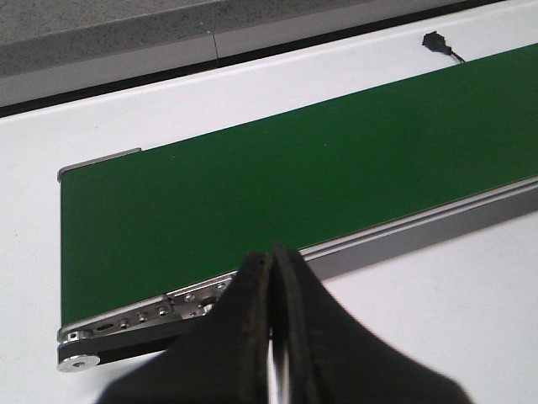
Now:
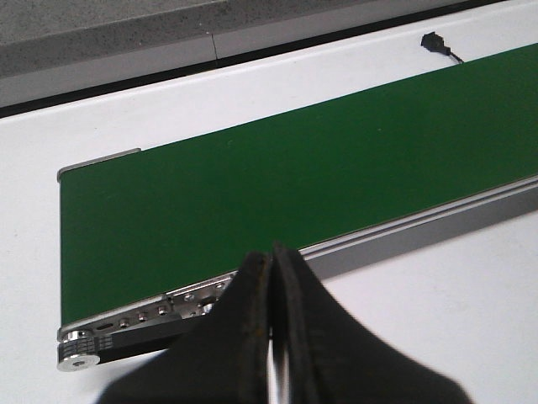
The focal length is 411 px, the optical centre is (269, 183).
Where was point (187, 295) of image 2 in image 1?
[187, 296]
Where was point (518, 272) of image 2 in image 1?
[518, 272]
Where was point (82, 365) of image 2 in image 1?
[82, 366]
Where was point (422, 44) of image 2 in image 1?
[423, 43]
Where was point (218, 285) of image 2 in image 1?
[219, 286]
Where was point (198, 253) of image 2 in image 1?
[199, 254]
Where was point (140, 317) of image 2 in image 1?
[141, 318]
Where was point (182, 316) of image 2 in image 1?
[183, 317]
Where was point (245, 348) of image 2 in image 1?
on the gripper
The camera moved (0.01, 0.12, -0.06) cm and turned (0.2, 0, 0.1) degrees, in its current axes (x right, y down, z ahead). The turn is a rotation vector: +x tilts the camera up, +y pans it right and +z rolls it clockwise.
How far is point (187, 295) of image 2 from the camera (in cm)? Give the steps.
Same point in image 1: (187, 296)
Lens distortion: small
Corrected for the turn = (187, 296) rotated by (-0.2, 0, -0.1) degrees = (187, 298)
Shift in y = 298 - 295 = 3 px, too small to triangulate
Estimated depth ≈ 31.2 cm
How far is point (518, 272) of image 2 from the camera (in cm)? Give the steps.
Same point in image 1: (518, 272)
Lens distortion: small
Corrected for the turn = (518, 272) rotated by (-0.2, 0, -0.1) degrees = (518, 273)
Shift in y = 273 - 272 = 1 px, too small to triangulate
Estimated depth ≈ 36.8 cm
